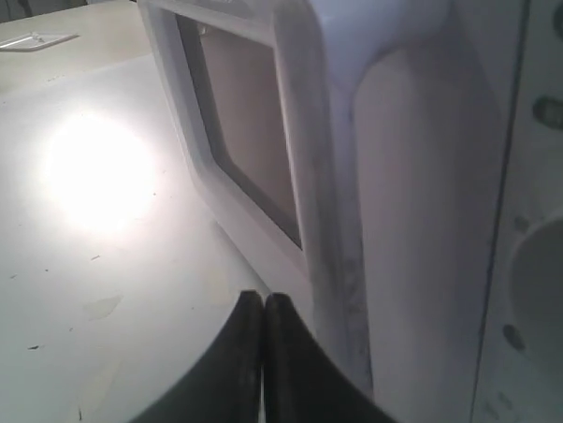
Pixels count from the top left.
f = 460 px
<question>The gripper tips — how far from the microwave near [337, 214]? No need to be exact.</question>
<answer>4 centimeters</answer>
